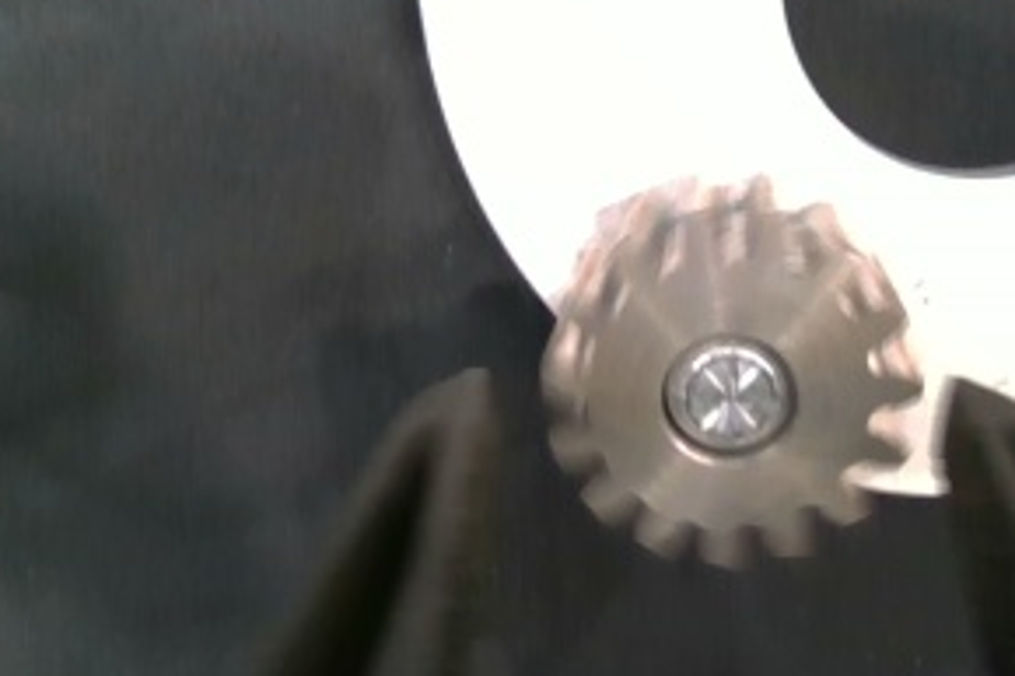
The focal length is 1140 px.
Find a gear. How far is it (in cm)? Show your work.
Location: (736, 411)
Edge pixels: (656, 546), (807, 207)
Span in pixels = √((807 − 656)² + (546 − 207)²) = 371 px
Actual span ≈ 4.0 cm
Distance = focal length × actual span / span in pixels = 1140 × 4.0 / 371 = 12.3 cm
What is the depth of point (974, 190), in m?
0.14
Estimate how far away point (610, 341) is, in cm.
12.0
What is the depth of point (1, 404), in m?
0.18
